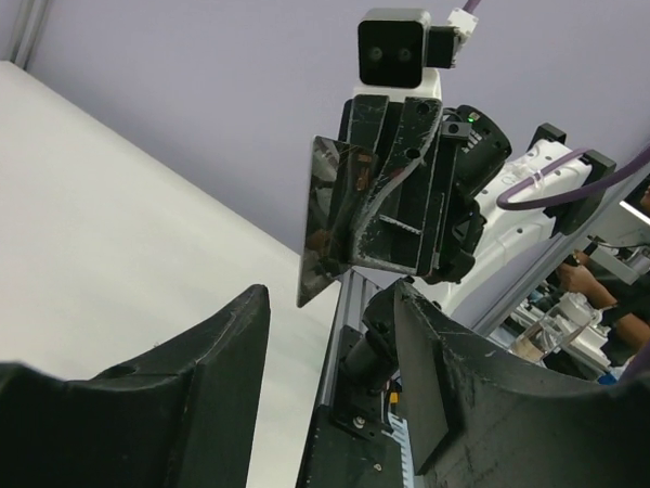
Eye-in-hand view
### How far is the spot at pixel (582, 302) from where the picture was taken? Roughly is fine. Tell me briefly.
Approximately 89 centimetres.

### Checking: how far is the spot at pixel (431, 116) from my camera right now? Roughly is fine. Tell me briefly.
About 23 centimetres from the camera.

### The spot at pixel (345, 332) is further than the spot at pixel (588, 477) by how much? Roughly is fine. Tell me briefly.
Around 60 centimetres deeper.

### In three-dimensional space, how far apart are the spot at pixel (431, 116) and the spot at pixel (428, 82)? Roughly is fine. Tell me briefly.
4 centimetres

